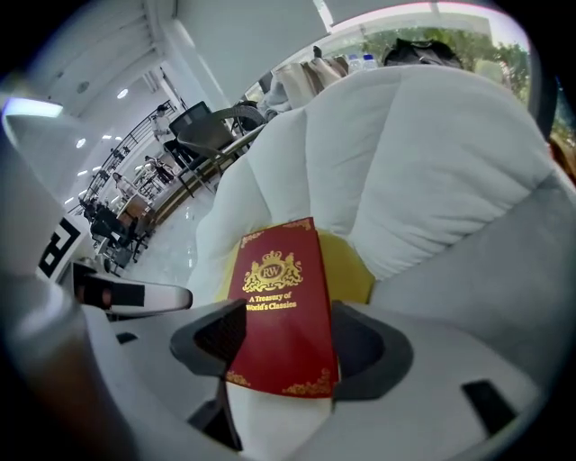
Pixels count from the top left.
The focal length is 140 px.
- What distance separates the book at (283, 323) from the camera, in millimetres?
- 150 millimetres
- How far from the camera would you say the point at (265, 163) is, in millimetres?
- 382 millimetres
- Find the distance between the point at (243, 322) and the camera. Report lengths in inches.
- 3.2 inches
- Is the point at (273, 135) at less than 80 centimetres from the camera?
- Yes
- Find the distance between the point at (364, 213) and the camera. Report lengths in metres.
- 0.227 metres
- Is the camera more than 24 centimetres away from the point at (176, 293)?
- No
